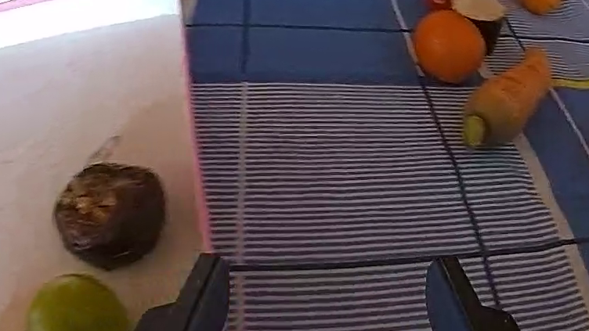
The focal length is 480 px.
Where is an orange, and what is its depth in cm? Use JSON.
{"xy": [449, 47], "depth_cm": 23.3}
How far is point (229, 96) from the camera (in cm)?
22.8
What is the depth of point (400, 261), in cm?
17.2
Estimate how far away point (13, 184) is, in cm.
17.7
